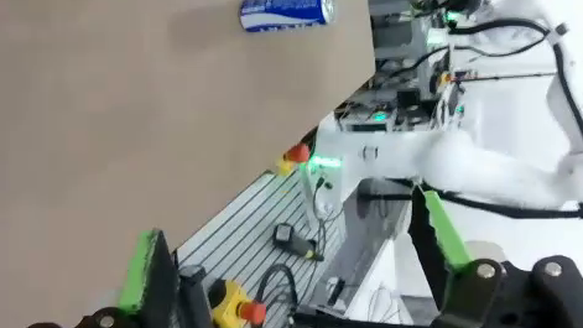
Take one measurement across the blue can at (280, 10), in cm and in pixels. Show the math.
True size ~ 13.3 cm
Edges: (241, 16), (333, 4)
Size in pixels = sqrt((333 - 241)**2 + (16 - 4)**2) = 93 px
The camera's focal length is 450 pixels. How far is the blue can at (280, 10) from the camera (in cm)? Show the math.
Distance = focal length * true size / size in pixels = 450 * 13.3 / 93 = 64.4 cm
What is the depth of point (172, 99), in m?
0.52
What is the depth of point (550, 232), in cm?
346.3
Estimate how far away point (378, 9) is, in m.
2.76
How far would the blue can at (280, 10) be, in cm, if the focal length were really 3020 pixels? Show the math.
Distance = focal length * true size / size in pixels = 3020 * 13.3 / 93 = 431.9 cm
